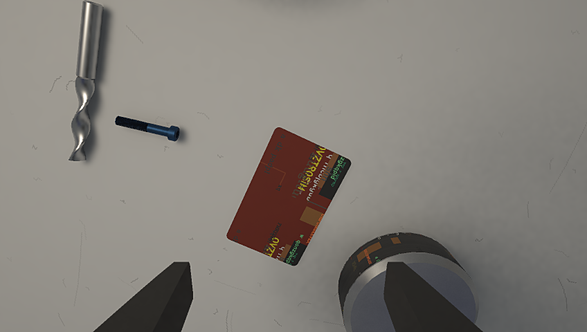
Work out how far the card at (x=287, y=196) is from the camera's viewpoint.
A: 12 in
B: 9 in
B
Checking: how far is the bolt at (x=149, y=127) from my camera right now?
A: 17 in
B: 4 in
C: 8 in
C
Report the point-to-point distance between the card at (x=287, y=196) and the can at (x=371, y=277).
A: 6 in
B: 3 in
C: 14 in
B
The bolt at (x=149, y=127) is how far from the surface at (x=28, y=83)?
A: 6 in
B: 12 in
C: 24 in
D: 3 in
D
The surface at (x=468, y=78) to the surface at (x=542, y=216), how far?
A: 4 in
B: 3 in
A
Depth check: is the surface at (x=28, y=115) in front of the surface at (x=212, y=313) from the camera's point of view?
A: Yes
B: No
A
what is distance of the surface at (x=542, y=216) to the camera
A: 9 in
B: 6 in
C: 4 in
A
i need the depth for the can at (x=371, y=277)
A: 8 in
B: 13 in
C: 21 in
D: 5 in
A
